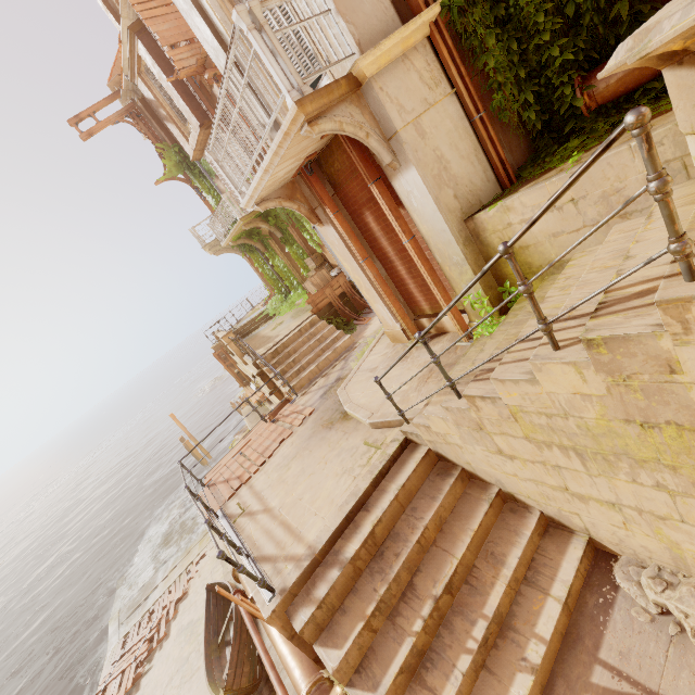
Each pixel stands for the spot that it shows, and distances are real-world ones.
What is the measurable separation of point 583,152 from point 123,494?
169ft

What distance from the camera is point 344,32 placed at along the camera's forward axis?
14.8 feet

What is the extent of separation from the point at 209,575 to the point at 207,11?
1899 centimetres

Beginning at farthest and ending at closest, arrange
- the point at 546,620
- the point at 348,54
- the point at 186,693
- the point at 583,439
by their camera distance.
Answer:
the point at 186,693 → the point at 348,54 → the point at 546,620 → the point at 583,439

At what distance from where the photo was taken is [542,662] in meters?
3.44

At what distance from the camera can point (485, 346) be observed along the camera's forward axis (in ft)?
15.7

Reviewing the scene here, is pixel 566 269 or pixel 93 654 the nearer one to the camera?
pixel 566 269

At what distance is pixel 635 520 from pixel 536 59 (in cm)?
566

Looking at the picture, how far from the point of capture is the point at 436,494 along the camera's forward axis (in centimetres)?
492

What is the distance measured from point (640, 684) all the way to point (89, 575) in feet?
122

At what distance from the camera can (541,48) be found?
4.56 m

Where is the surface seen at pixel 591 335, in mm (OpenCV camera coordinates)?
(1685, -86, 2402)

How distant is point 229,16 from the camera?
6.03 meters

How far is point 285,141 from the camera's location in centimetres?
480

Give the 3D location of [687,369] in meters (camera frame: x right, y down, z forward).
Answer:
(2.08, 0.14, 2.13)

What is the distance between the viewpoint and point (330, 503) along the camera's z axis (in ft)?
17.8

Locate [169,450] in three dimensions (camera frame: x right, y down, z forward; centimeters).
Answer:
(-2322, 1342, 4544)

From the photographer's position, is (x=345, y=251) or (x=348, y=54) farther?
(x=345, y=251)

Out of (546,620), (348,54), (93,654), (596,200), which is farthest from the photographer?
(93,654)

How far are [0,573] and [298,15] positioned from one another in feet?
230

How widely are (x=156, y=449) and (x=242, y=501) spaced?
170 ft

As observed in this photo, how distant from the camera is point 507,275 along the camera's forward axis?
5297 millimetres
